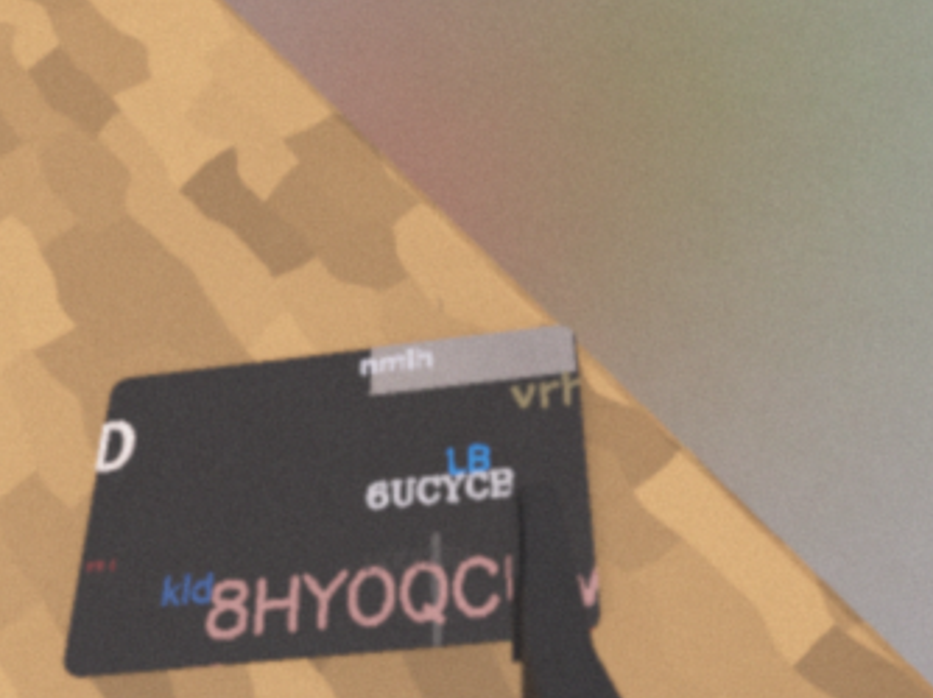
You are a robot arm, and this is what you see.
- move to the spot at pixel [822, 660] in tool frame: right: 7.7 cm, down: 4.0 cm, forward: 2.3 cm
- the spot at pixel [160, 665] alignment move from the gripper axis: left: 2.1 cm, down: 5.2 cm
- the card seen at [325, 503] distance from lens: 19.2 cm
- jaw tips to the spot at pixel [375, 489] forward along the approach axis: 5.4 cm
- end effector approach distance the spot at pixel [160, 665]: 3.3 cm
